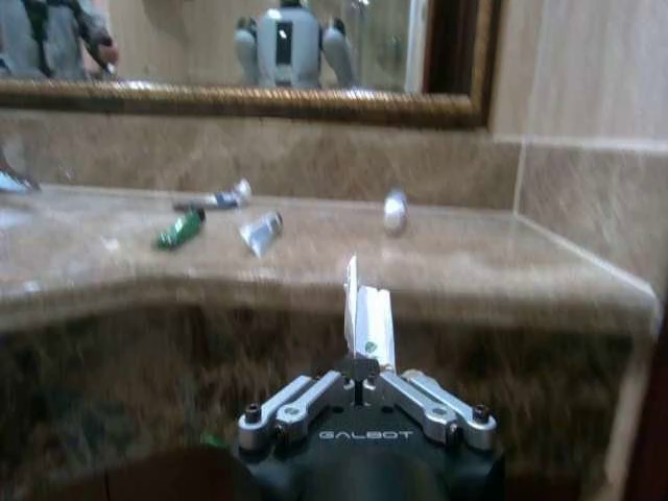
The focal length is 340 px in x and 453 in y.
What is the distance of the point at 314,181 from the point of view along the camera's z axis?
2.475 ft

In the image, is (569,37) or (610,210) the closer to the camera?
(610,210)

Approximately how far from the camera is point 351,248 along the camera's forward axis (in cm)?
47.6

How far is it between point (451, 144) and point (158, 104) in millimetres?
638

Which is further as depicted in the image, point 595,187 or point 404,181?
point 404,181

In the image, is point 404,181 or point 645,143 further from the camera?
point 404,181

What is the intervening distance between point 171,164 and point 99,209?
0.181 metres

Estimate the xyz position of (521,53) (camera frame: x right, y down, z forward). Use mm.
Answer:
(375, -308, 682)

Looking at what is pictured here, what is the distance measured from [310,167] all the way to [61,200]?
0.498m

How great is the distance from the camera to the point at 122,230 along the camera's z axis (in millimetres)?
512

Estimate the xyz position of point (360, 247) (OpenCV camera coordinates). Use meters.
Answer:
(0.035, -0.010, 0.486)

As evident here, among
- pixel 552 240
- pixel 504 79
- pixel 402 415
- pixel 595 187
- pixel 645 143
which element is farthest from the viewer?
pixel 504 79

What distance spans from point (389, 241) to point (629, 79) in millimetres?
368

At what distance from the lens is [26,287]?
334 mm

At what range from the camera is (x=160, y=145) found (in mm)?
759

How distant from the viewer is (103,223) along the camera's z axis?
21.27 inches

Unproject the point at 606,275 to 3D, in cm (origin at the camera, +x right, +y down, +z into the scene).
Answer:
(36.6, 1.9, 45.4)

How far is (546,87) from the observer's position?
25.60 inches

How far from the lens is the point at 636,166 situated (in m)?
0.448

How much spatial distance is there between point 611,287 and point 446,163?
0.378 meters

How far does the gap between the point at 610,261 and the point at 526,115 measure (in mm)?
326

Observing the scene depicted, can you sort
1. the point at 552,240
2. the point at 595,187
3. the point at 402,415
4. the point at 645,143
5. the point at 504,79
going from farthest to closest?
1. the point at 504,79
2. the point at 552,240
3. the point at 595,187
4. the point at 645,143
5. the point at 402,415

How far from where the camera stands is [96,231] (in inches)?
19.74
